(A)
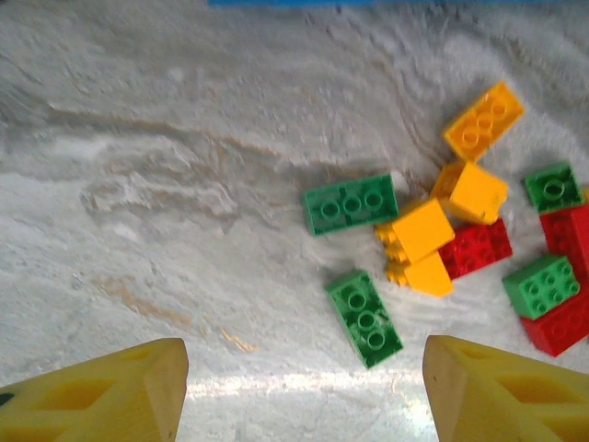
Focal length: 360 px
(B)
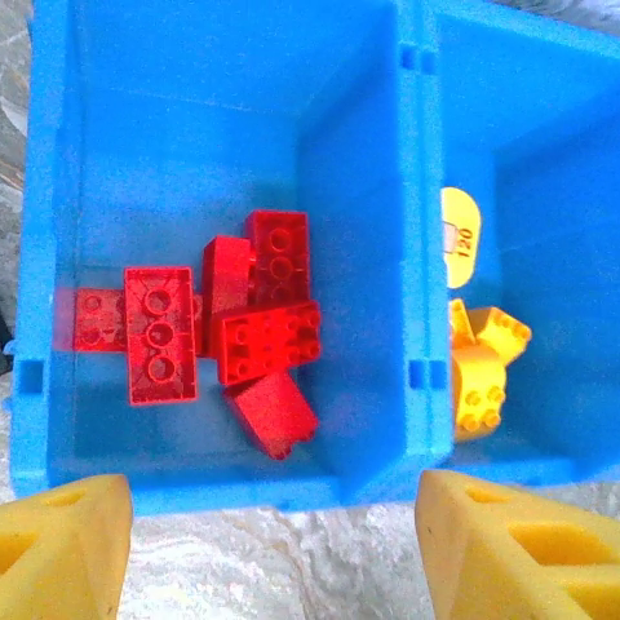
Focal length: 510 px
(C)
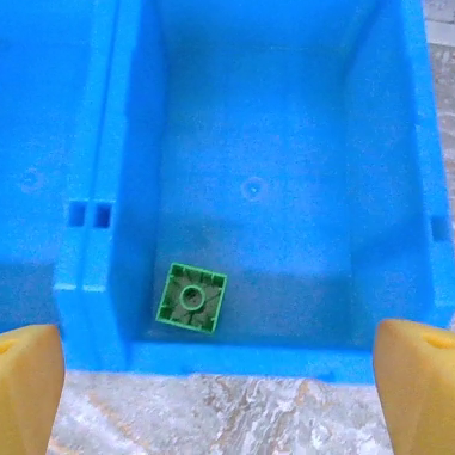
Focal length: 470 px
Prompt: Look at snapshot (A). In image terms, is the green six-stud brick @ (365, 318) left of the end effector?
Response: No.

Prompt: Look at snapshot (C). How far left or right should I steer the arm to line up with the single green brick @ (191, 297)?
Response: 1.3 cm to the left.

